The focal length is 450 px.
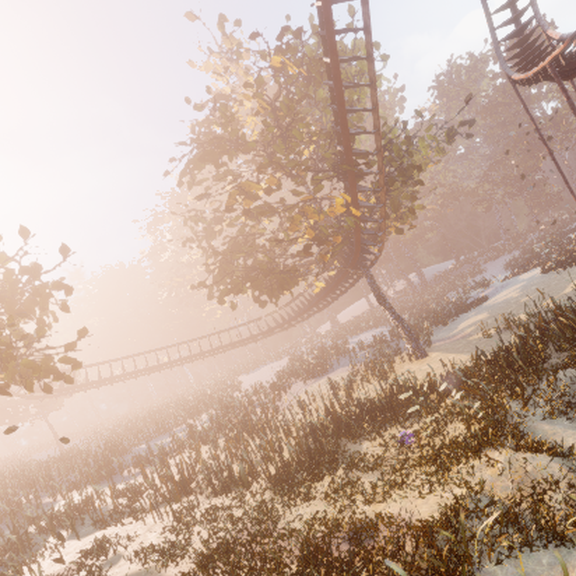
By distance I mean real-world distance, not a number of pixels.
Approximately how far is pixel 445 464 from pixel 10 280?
12.8 m

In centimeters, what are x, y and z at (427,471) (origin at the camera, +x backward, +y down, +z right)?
(-1054, 469, 356)

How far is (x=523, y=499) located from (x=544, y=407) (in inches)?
148

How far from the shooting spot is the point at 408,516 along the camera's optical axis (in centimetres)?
900

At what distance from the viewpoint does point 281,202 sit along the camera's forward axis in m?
24.2

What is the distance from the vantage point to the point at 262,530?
37.1 ft

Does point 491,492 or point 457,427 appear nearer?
point 491,492

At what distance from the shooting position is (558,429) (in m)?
10.3

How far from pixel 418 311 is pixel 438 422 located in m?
37.1

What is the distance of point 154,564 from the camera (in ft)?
40.1

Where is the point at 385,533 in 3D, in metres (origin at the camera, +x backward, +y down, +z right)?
(-9.22, 5.49, 2.18)

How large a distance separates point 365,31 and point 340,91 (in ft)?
7.05

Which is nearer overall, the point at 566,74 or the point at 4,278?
the point at 4,278

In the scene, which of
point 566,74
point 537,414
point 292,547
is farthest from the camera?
point 566,74

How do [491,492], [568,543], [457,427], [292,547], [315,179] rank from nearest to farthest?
[568,543] → [491,492] → [292,547] → [457,427] → [315,179]

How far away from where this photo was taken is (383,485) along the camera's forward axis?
11.2m

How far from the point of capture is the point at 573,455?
8.67m

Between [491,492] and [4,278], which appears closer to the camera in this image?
[491,492]

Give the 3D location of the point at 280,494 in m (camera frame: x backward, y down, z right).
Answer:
(-13.33, 6.41, -0.19)

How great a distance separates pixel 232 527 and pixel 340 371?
1972cm

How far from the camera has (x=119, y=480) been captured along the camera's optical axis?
2314cm

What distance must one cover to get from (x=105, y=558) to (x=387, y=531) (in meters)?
10.2

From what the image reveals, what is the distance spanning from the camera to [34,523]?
18.7 m
